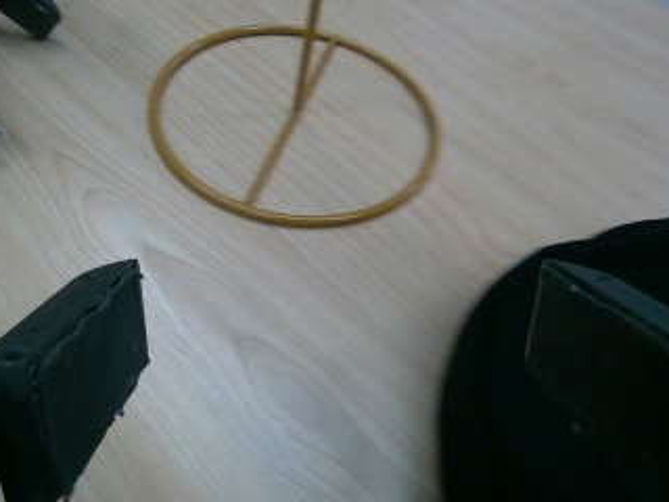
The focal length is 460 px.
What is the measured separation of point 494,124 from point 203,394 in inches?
8.77

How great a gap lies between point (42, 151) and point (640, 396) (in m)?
0.238

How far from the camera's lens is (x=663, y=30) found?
1.267ft

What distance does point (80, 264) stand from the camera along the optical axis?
0.579 ft

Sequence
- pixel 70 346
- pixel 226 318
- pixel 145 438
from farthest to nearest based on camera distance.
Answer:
pixel 226 318, pixel 145 438, pixel 70 346

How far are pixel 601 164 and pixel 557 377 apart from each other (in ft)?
0.756

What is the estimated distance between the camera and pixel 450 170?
0.811ft

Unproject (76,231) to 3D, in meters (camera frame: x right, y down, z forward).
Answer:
(-0.110, -0.008, 0.185)

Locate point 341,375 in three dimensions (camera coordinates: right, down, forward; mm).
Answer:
(2, 47, 172)

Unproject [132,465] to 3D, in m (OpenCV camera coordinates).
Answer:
(-0.065, 0.069, 0.141)

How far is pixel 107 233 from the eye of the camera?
18.7cm

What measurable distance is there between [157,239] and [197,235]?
17mm

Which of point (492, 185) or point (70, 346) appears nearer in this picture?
point (70, 346)

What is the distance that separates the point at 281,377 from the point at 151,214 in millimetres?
93

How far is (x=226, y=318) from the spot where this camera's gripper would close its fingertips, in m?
0.079

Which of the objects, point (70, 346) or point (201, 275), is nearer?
point (70, 346)

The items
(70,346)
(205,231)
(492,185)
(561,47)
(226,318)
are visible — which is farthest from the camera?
(561,47)

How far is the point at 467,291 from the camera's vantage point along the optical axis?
0.673 ft

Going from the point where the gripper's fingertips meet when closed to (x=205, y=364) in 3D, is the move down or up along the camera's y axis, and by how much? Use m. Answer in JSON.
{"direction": "down", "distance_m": 0.036}

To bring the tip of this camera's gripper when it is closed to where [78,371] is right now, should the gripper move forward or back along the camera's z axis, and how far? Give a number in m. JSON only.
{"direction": "back", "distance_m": 0.050}

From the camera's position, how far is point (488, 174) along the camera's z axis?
0.822 ft

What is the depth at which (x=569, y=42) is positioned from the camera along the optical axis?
34.8cm

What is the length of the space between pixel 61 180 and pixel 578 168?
272 mm

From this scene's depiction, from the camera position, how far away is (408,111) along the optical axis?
0.884 feet

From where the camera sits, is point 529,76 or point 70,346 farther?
point 529,76

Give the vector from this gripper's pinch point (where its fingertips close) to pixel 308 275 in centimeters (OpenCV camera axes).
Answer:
(-1.1, 0.4, 8.2)

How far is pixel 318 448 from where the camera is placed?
0.511ft
